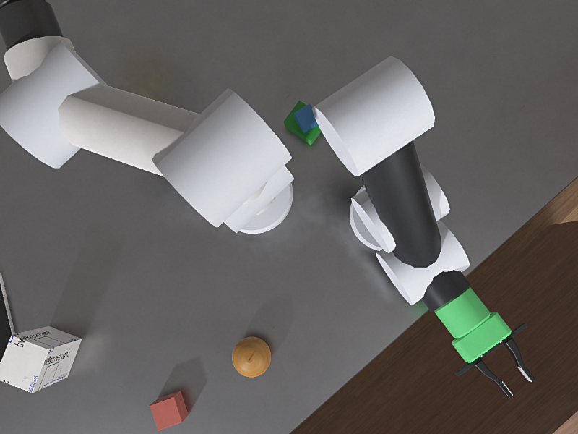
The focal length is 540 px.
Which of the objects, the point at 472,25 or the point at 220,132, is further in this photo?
the point at 472,25

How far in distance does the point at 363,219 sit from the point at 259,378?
0.34 meters

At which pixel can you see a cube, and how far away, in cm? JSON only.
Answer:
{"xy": [305, 118], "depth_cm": 89.2}

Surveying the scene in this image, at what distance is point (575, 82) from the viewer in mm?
940

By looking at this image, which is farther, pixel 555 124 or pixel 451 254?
pixel 555 124

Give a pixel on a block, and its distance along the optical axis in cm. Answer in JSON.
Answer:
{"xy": [169, 410], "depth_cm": 88.3}

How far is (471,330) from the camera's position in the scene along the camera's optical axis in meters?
0.78

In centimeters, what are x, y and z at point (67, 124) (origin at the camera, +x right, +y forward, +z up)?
(-25.3, 61.9, 10.6)

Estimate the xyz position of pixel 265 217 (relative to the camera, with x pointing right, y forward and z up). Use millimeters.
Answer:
(-40, 911, -1)

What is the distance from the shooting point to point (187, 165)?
55.5cm

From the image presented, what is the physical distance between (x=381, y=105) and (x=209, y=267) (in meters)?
0.48

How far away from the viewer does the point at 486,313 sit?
0.79 m

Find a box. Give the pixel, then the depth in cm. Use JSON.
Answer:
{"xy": [38, 358], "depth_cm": 82.5}

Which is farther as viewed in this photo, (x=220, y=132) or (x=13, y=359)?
(x=13, y=359)

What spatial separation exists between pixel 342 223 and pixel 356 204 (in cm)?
16.6

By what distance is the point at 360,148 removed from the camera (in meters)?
0.58

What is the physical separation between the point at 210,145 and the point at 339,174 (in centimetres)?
42.5

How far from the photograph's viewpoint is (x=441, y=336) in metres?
1.64

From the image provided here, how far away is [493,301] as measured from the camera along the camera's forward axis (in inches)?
60.92

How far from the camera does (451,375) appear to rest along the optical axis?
1298 mm
